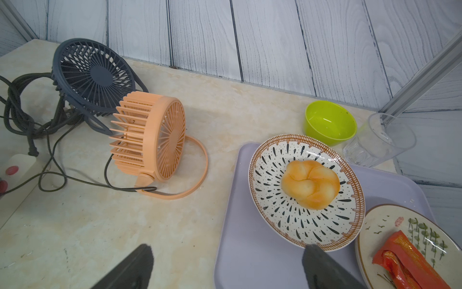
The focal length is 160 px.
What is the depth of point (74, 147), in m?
0.332
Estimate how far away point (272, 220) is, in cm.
26.3
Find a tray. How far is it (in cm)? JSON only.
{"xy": [259, 261], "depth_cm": 24.9}
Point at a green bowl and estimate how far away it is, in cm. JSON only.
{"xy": [329, 124], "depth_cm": 40.0}
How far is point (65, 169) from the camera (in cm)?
30.7
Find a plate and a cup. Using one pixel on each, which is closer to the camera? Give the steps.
Plate: pixel (329, 227), depth ≈ 26.6 cm
Cup: pixel (388, 134), depth ≈ 31.8 cm
Comparison: 26.6 < 31.8
Closer: plate
